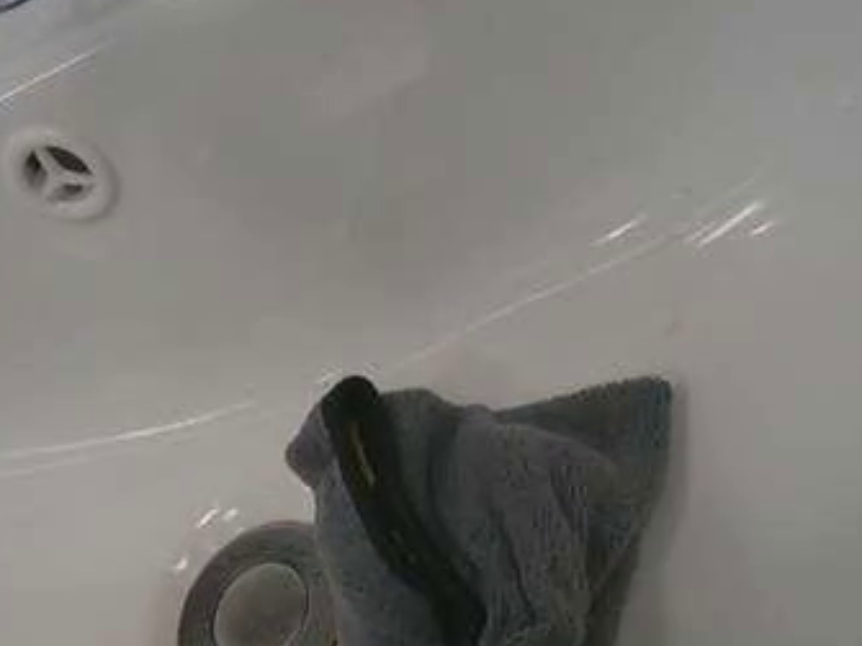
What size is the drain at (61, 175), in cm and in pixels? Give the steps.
True size ≈ 3.0 cm
Edge pixels: (3, 151), (114, 198)
Size in the image = √((114 - 3)² + (198 - 151)²) = 121 px
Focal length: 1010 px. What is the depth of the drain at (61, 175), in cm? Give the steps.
Depth = focal length · true size / size in the image = 1010 · 3.0 / 121 = 25.0 cm
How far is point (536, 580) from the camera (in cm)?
20.6
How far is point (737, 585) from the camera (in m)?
0.230
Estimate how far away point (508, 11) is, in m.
0.216
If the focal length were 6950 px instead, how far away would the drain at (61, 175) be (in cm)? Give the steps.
Depth = focal length · true size / size in the image = 6950 · 3.0 / 121 = 172.3 cm
